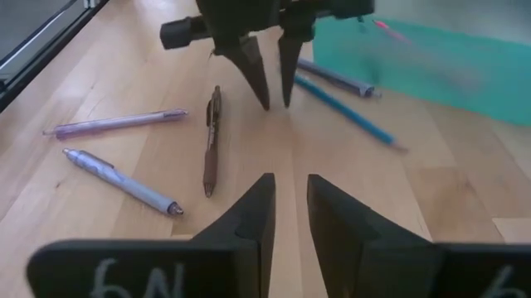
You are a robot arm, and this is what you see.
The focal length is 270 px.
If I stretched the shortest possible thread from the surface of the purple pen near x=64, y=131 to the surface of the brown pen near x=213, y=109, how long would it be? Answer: 2.0 centimeters
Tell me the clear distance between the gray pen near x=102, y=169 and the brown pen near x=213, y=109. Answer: 2.3 centimeters
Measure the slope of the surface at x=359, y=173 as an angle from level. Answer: 0 degrees
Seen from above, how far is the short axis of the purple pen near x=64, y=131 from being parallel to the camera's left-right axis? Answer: 83 degrees
